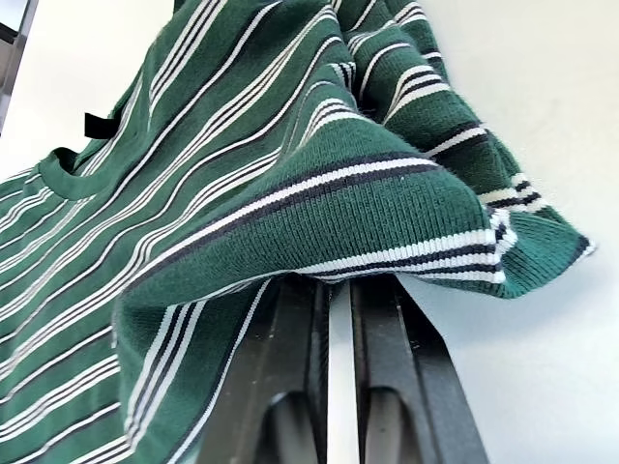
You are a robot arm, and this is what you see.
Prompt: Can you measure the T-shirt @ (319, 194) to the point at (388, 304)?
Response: It comes to 27 millimeters.

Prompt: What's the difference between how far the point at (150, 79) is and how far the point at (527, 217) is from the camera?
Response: Roughly 95 millimeters farther from the camera.

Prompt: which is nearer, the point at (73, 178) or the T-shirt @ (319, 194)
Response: That would be the T-shirt @ (319, 194).

